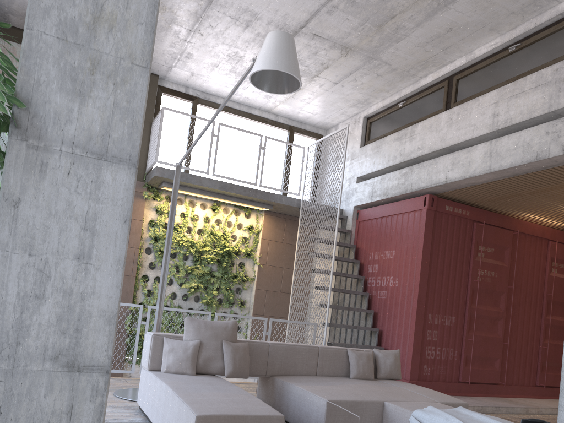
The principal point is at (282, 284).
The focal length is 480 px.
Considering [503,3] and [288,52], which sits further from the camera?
[503,3]

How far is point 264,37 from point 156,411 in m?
5.68

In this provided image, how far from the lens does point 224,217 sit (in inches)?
372

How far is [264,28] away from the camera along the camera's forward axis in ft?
22.7

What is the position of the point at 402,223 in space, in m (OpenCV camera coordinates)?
(2.00, -1.00, 7.98)

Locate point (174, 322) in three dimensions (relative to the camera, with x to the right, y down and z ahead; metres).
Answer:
(-2.00, 0.71, 9.02)

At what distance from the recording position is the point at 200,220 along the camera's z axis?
923 cm

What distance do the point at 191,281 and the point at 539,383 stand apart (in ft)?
21.5

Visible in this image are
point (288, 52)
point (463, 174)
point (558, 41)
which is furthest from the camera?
point (463, 174)

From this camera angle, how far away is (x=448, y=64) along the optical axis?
7.29 metres

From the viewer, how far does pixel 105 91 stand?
1.67m

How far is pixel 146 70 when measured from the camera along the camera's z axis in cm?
172

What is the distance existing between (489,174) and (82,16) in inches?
233

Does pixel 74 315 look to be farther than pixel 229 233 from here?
No

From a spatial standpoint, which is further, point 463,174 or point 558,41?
point 463,174

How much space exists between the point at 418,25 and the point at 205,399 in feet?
18.7

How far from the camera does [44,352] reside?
1584 millimetres

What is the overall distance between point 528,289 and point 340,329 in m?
3.39

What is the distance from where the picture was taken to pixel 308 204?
9.12 meters

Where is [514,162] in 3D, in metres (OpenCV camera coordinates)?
(2.89, -1.51, 6.00)

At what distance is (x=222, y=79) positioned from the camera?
864 cm

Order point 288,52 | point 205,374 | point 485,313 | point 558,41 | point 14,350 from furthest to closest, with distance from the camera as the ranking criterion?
point 485,313, point 558,41, point 205,374, point 288,52, point 14,350

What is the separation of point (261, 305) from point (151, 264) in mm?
2269
